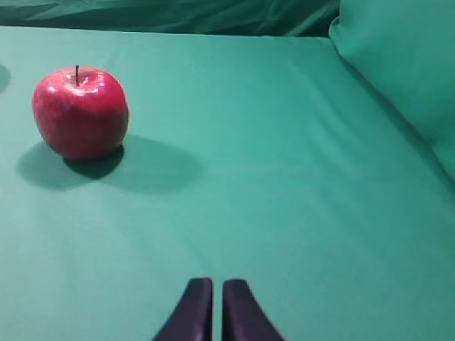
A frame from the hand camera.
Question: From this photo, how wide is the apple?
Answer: around 7.3 cm

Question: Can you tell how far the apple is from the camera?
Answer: around 34.6 cm

